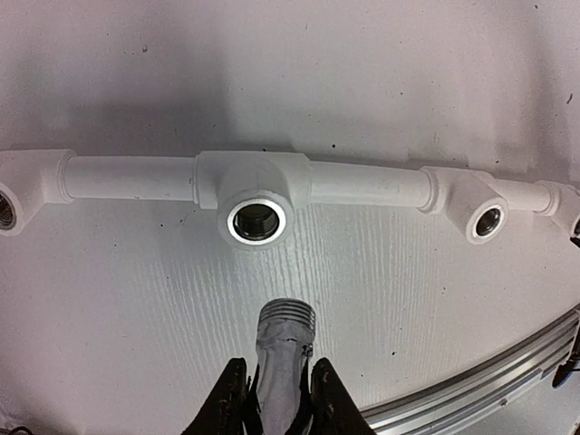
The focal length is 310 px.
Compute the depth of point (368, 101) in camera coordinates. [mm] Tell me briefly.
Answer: Point (368, 101) sits 201 mm from the camera.
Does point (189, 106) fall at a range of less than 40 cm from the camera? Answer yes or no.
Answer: yes
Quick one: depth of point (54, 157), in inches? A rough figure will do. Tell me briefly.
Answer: Relative to the camera, point (54, 157) sits at a depth of 6 in.
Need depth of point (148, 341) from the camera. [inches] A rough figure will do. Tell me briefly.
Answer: Point (148, 341) sits 8 in from the camera.
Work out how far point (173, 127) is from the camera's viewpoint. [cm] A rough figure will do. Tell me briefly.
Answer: Looking through the camera, point (173, 127) is about 18 cm away.
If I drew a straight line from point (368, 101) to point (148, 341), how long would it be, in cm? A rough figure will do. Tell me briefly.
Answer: Point (368, 101) and point (148, 341) are 24 cm apart.
